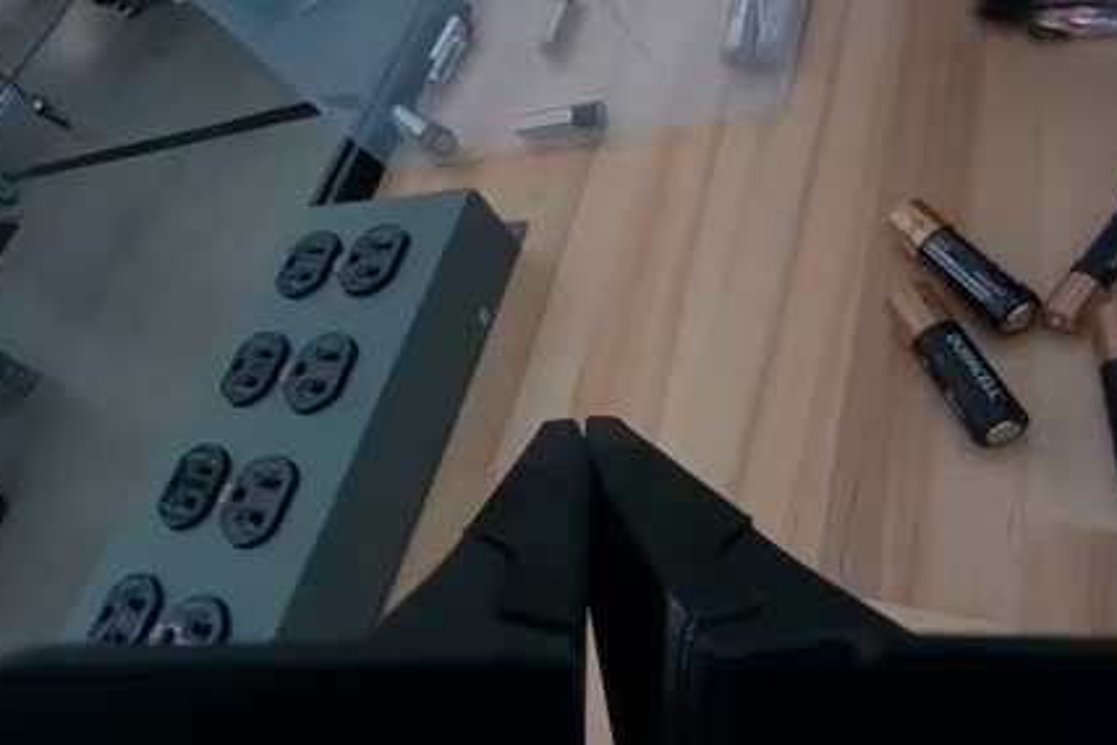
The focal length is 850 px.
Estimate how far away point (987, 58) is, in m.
0.280
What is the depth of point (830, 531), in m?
0.225
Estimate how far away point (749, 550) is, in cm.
6.9
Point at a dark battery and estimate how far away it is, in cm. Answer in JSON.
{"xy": [1003, 301], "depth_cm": 22.3}
